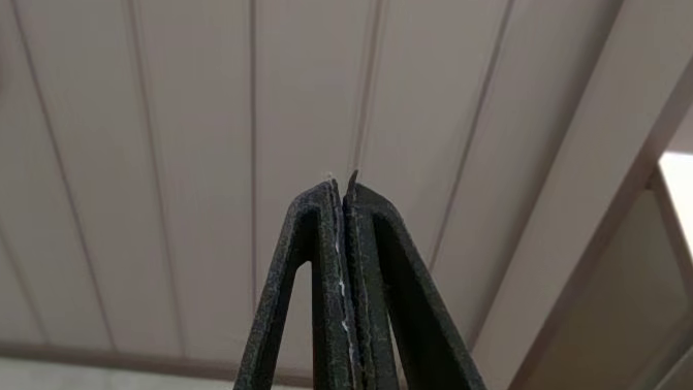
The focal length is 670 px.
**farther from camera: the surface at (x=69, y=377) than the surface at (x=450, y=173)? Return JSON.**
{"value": true}

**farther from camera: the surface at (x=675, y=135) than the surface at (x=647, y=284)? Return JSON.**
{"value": false}

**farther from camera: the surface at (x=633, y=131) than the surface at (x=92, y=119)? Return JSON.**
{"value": false}

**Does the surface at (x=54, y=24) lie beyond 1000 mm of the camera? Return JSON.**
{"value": false}

